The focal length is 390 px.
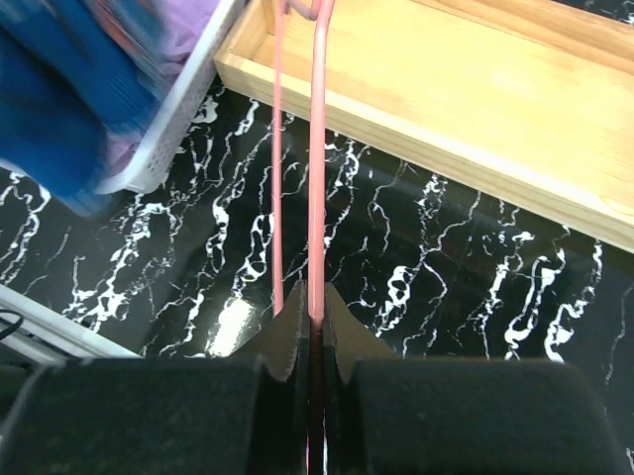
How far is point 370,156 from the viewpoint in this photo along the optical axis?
1.512 ft

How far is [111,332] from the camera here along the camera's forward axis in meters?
0.417

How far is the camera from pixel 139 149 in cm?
36.0

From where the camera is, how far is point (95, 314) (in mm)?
424

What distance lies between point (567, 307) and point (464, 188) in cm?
16.6

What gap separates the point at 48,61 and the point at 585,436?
1.209 feet

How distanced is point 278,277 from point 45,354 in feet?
0.874

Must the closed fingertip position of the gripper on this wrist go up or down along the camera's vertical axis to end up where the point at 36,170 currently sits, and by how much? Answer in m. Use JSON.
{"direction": "up", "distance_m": 0.076}

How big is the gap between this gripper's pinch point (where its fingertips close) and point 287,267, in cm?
28.2

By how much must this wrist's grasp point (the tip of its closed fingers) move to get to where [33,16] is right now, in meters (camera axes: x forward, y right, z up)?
(0.109, -0.192, 0.171)

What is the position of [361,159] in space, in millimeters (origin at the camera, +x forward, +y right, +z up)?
(460, 48, 97)

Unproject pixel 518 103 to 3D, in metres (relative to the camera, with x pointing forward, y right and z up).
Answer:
(0.466, 0.240, 0.168)

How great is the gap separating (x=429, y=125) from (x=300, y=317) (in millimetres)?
414

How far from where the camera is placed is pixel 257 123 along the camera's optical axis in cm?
48.1

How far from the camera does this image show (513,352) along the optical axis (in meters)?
0.393

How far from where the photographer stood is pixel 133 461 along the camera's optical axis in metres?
0.029

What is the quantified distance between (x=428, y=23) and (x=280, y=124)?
239mm

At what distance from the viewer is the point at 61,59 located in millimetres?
286

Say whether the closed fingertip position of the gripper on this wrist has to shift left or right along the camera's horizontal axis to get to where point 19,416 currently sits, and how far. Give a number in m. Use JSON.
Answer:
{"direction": "left", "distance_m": 0.023}

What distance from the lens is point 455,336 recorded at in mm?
400

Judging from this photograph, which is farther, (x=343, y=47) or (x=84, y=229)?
(x=343, y=47)

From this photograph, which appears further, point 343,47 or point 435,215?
point 343,47

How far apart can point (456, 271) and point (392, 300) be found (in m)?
0.076

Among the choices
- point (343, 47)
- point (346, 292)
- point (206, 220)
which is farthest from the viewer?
point (343, 47)

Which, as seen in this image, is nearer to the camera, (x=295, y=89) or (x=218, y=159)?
(x=295, y=89)

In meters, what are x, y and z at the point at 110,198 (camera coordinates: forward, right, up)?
(0.461, -0.252, 0.052)

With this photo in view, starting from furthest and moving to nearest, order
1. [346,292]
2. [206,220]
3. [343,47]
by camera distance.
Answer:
[343,47], [206,220], [346,292]
